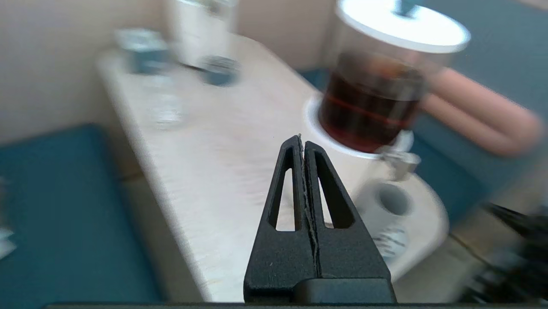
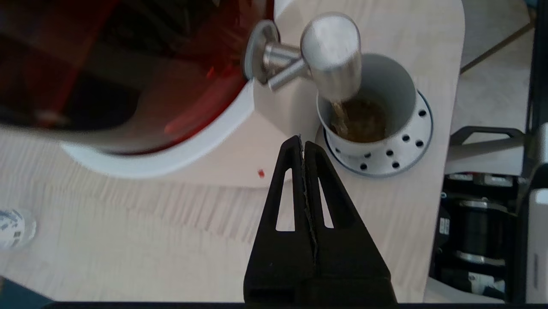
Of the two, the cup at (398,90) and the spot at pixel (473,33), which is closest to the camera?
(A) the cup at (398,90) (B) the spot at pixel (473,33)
(A) the cup at (398,90)

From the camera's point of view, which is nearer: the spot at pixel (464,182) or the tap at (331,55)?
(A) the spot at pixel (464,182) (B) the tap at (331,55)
(B) the tap at (331,55)

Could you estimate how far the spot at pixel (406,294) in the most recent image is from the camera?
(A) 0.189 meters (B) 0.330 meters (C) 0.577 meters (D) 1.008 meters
(B) 0.330 meters

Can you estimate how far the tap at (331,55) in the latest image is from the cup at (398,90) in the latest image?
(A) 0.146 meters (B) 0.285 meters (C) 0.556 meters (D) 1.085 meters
(A) 0.146 meters

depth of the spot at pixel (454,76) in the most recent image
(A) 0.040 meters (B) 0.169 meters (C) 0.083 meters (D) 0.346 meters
(D) 0.346 meters

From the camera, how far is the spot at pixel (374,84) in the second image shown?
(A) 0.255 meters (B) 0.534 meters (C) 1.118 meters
(A) 0.255 meters

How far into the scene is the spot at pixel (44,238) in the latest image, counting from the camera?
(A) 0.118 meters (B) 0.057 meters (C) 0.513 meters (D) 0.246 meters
(C) 0.513 meters

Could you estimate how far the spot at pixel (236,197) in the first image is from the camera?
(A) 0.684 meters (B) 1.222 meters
(A) 0.684 meters

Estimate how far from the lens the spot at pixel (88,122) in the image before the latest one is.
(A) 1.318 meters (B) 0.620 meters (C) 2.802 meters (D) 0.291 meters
(A) 1.318 meters

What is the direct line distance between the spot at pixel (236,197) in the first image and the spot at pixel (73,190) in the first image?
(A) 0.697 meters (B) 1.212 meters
(A) 0.697 meters

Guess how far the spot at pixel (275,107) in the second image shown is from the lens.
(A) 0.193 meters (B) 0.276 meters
(A) 0.193 meters

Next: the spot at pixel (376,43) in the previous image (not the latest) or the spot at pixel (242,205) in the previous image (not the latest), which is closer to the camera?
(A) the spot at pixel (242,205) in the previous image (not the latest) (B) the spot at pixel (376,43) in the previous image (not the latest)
(B) the spot at pixel (376,43) in the previous image (not the latest)

